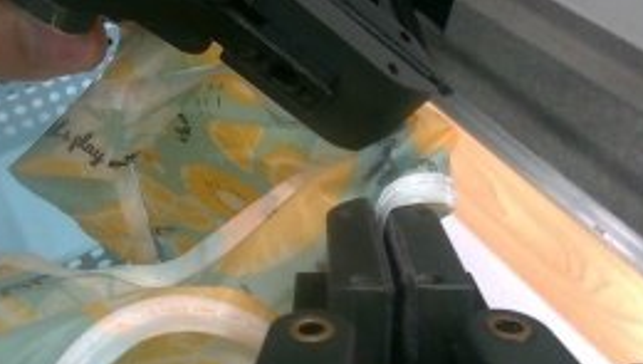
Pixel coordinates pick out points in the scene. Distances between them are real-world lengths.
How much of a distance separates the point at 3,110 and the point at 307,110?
1.438 feet

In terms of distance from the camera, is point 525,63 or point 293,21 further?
point 525,63

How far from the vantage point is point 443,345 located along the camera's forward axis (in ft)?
0.25

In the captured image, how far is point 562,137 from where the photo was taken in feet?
4.73

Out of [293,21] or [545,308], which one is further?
[545,308]

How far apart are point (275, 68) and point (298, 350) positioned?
0.07 meters

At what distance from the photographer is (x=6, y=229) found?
433mm

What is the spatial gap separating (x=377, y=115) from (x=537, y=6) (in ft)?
6.31

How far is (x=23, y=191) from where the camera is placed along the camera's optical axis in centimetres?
45.5

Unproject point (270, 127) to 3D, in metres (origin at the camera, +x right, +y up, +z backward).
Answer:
(-0.015, 0.016, -0.162)

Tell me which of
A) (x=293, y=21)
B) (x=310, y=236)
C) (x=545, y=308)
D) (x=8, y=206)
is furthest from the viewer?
(x=8, y=206)

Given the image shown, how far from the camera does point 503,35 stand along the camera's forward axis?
1741mm

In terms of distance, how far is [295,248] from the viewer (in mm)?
131

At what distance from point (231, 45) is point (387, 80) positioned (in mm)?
32

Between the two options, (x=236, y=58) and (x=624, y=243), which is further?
(x=624, y=243)

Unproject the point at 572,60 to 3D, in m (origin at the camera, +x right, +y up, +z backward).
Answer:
(0.770, 0.370, -1.657)

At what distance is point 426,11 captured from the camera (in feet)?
4.94

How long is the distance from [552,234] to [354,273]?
0.44m

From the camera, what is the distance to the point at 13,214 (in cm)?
44.3

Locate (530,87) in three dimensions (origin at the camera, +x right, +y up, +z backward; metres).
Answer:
(0.611, 0.273, -1.577)

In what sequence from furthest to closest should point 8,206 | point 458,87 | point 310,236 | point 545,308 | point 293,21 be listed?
1. point 458,87
2. point 8,206
3. point 545,308
4. point 310,236
5. point 293,21

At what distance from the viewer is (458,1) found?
1.86 meters

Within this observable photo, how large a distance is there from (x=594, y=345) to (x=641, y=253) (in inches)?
37.41
